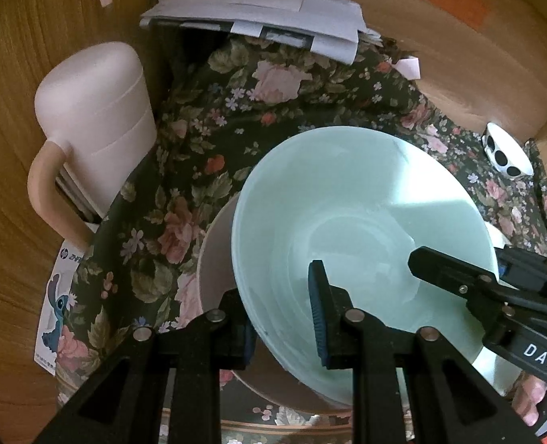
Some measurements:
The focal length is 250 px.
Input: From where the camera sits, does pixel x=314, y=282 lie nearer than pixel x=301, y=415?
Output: yes
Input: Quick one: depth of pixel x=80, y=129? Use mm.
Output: 100
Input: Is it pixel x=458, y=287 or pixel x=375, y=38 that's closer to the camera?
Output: pixel x=458, y=287
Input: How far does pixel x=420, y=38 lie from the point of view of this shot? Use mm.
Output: 257
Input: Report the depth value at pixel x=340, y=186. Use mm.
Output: 145
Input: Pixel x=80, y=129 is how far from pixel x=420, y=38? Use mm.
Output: 447
